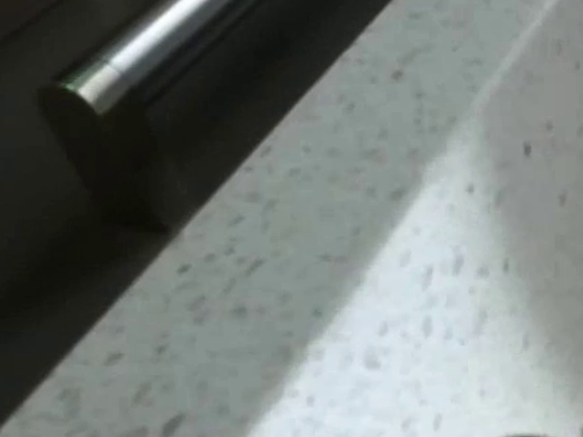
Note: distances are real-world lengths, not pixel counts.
distance between the spot at pixel [537, 62] and the spot at pixel [196, 4]: 7.8 centimeters.
the spot at pixel [533, 227] distance to camera: 19.2 centimeters.
the spot at pixel [196, 4] distance to camera: 22.5 centimeters.
measured depth of the spot at pixel [473, 204]: 17.1 centimeters.
the spot at pixel [381, 289] or the spot at pixel [335, 132] farther away: The spot at pixel [335, 132].
farther from viewpoint the spot at pixel [4, 201] vs the spot at pixel [537, 62]: The spot at pixel [4, 201].
d(the spot at pixel [533, 227], the spot at pixel [4, 201]): 13.3 centimeters.
range the spot at pixel [473, 204] to the spot at pixel [335, 132]: 2.8 centimeters.
